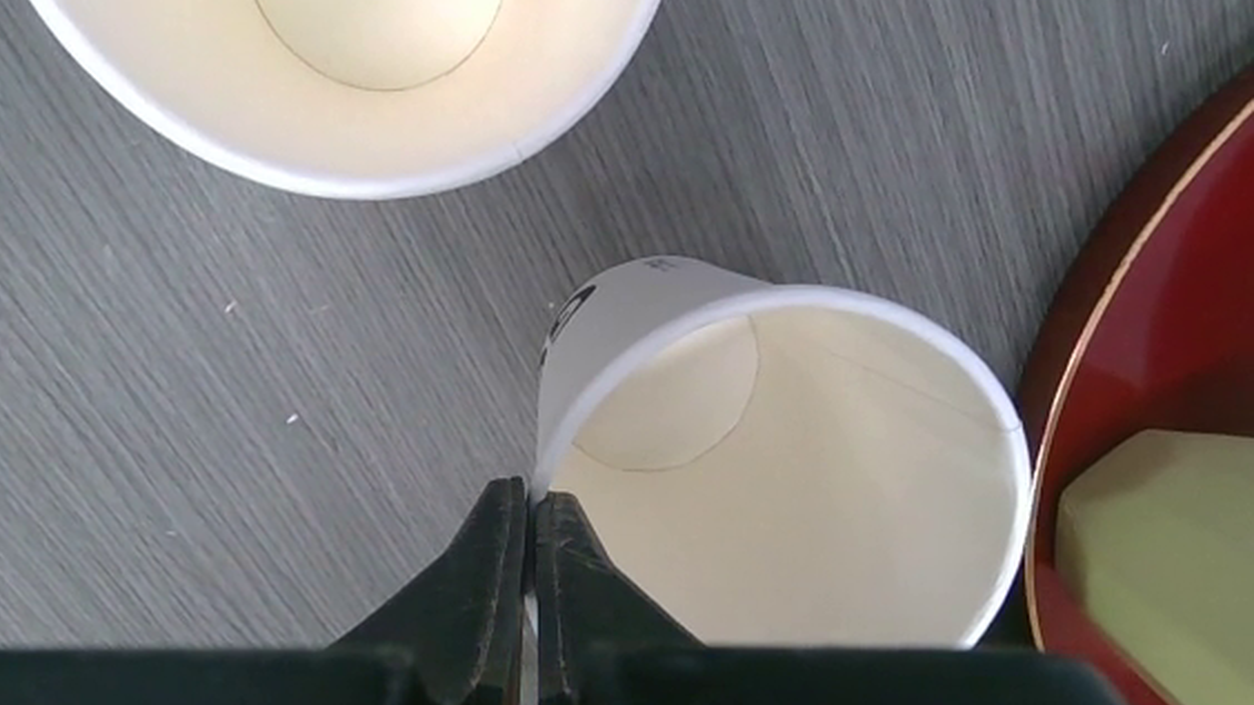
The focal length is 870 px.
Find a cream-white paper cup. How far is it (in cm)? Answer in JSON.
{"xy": [336, 36], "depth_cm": 20.6}
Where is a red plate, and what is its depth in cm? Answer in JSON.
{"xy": [1143, 348], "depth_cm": 26.4}
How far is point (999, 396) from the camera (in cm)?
14.2
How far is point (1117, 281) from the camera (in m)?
0.23
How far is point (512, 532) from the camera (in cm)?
11.8
